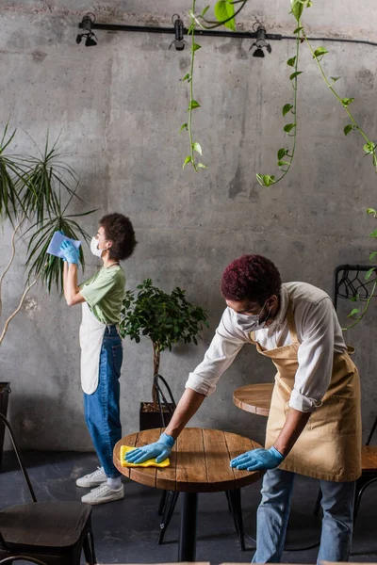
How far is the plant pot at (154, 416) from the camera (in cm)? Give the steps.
Edge pixels: (139, 415), (172, 415)
Actual size: about 24.1 cm
Size in the image = 172 - 139 = 33 px
Focal length: about 590 px
Depth = focal length * actual size / size in the image = 590 * 24.1 / 33 = 430.9 cm
